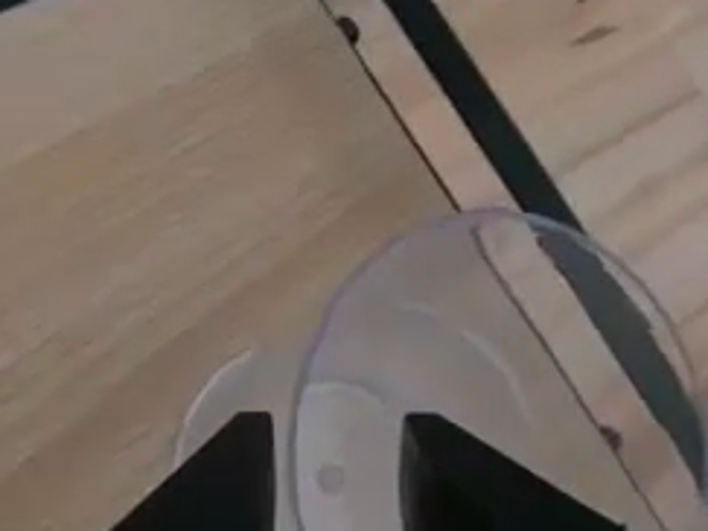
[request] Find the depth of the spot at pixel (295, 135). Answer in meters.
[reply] I'd estimate 0.242 m.
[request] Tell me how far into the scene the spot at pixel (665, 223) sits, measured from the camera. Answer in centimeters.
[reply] 47.9 cm.
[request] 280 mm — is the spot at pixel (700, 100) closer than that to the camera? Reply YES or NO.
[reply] NO
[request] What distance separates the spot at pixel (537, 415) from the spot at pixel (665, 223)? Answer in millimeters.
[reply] I'd say 264 mm.
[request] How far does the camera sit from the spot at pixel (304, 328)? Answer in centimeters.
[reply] It's roughly 22.7 cm from the lens.
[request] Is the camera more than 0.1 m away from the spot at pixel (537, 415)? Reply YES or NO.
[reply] YES
